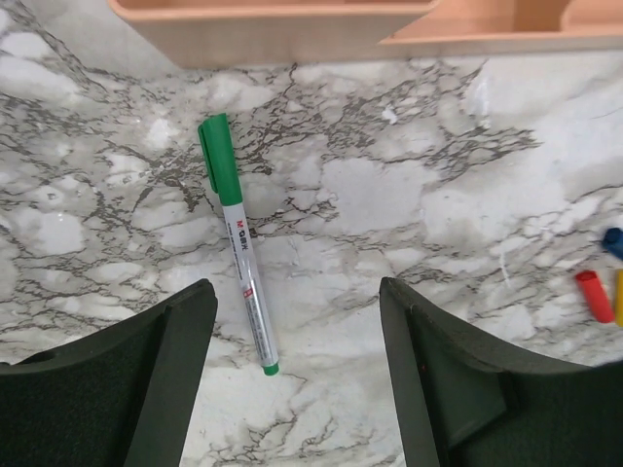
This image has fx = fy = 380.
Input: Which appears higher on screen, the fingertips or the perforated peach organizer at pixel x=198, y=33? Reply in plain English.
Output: In the photo, the perforated peach organizer at pixel x=198, y=33 appears higher than the fingertips.
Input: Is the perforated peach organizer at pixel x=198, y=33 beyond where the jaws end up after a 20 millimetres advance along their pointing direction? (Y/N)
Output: Y
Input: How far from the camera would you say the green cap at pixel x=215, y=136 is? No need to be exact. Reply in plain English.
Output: Around 172 millimetres.
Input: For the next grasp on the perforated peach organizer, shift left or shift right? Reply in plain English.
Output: I'm going with left.
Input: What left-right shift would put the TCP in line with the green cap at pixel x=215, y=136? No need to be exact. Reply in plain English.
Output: Around 37 millimetres to the left.
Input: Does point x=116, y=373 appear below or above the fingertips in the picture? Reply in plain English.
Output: In the picture, point x=116, y=373 is below the fingertips.
